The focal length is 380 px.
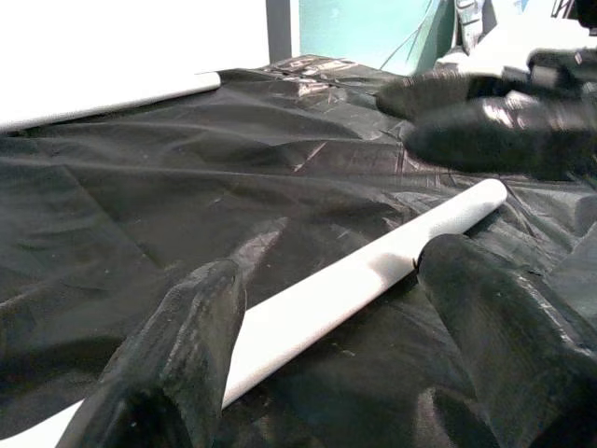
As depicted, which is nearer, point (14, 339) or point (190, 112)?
point (14, 339)

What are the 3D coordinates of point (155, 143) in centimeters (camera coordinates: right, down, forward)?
(-17.0, -9.3, 43.1)

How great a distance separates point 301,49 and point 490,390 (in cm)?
93.4

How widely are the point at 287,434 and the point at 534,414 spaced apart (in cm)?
13.9

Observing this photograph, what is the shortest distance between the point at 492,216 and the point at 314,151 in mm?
188

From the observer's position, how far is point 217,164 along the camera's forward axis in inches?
15.21

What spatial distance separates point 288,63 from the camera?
0.712m

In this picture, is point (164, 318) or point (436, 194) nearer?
point (164, 318)

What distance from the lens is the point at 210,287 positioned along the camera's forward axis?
0.079 metres

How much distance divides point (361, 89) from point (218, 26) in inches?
13.15

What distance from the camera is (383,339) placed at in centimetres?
20.9

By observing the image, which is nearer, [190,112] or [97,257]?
[97,257]

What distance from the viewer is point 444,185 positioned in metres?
0.354

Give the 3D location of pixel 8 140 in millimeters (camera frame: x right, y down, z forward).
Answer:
(-346, -99, 440)

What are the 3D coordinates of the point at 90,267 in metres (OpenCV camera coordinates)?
(-0.153, 0.031, 0.270)

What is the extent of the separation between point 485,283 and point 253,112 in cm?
47.1

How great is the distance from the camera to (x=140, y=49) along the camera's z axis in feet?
2.082

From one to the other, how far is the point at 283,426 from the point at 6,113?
1.673 ft

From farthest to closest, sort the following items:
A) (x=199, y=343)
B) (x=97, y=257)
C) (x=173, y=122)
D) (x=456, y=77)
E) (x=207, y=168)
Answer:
(x=173, y=122) > (x=207, y=168) > (x=97, y=257) > (x=456, y=77) > (x=199, y=343)

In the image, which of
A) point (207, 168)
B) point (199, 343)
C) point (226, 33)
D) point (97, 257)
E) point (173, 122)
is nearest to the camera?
point (199, 343)

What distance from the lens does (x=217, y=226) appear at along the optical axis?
1.007 ft

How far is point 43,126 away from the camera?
0.480 m

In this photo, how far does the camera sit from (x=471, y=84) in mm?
193
